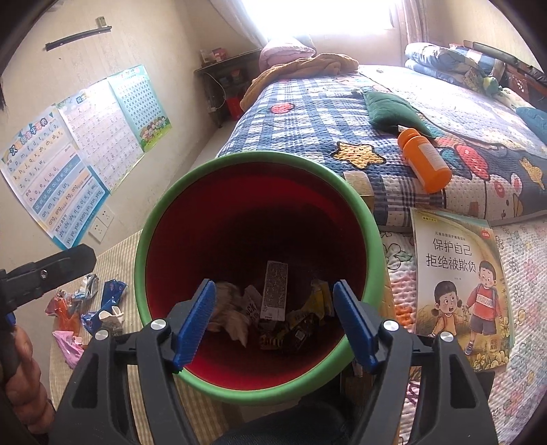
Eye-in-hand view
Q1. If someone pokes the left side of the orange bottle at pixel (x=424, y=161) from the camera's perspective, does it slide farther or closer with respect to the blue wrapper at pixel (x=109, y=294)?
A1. farther

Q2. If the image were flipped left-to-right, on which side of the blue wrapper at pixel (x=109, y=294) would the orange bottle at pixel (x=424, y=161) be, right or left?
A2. left

